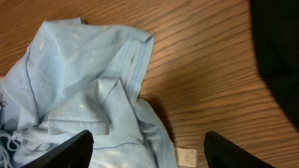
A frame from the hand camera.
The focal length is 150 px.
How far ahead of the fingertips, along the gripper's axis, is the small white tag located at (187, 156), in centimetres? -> Around 7.3 centimetres forward.
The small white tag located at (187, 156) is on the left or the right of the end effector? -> Confirmed: right.
